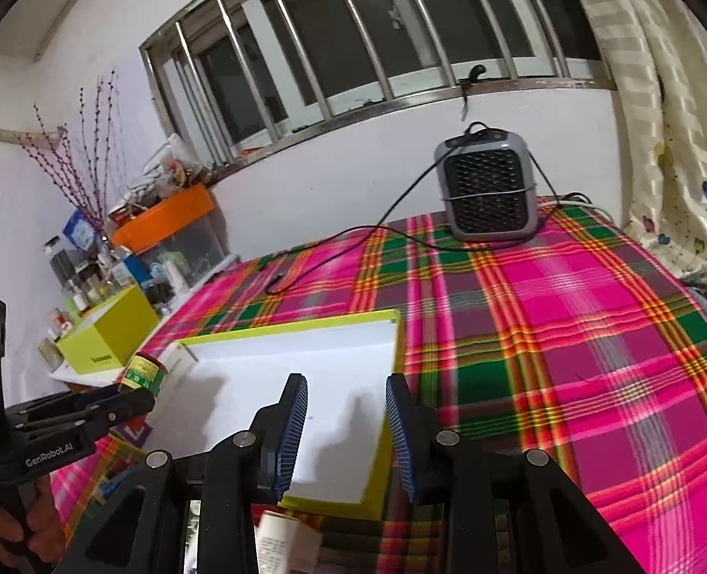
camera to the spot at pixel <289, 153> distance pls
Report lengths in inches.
25.1 in.
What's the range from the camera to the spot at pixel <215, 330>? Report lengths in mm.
That's 391 mm.
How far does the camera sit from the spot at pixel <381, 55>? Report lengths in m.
Roughly 0.545 m from the viewpoint.
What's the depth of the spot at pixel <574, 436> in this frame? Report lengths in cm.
Roughly 12.1 cm from the viewpoint.
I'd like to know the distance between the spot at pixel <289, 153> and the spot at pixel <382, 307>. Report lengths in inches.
That's roughly 19.7 in.
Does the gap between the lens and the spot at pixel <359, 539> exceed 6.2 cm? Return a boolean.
True
